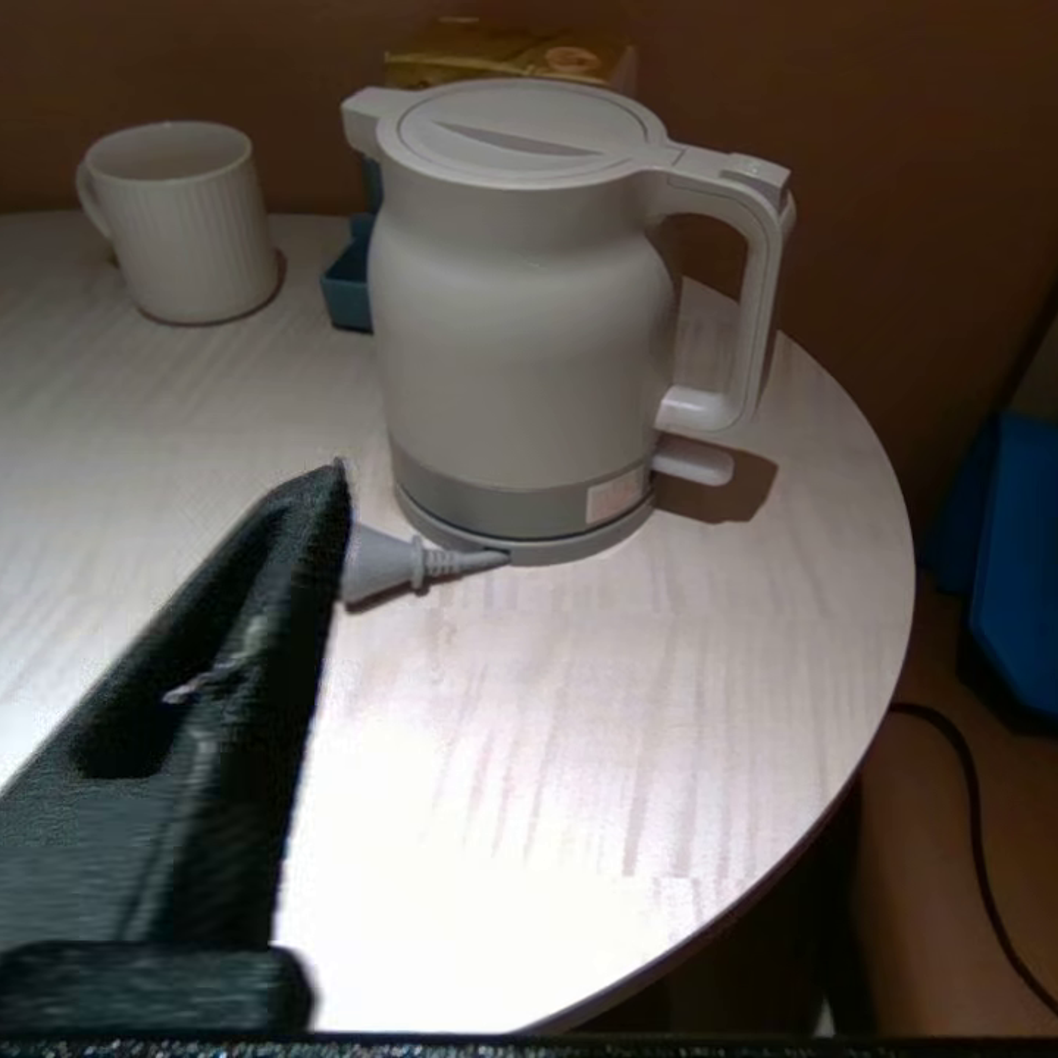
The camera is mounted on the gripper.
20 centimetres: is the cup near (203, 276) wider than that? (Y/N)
N
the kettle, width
17.0 centimetres
